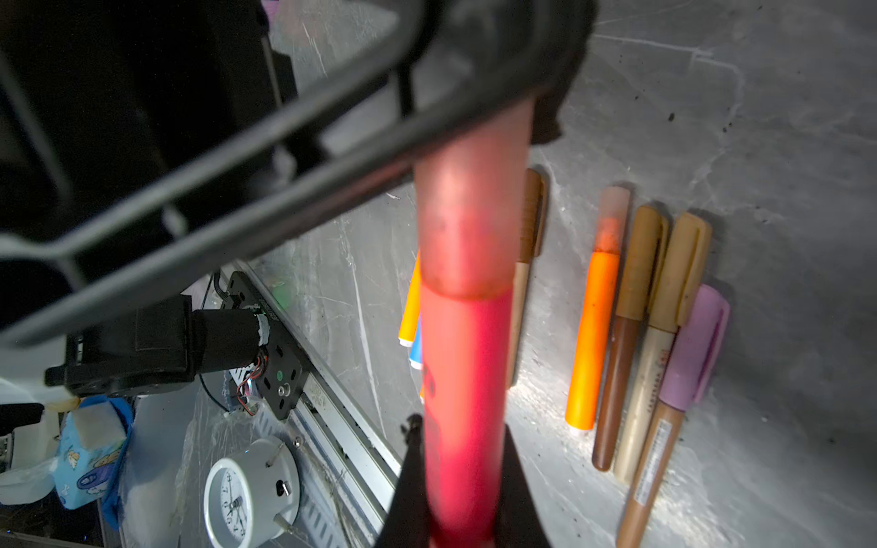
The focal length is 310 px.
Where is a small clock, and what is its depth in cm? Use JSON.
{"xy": [252, 493], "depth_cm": 27.0}
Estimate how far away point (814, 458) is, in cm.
13.3
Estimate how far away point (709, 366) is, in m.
0.148
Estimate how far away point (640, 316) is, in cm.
16.3
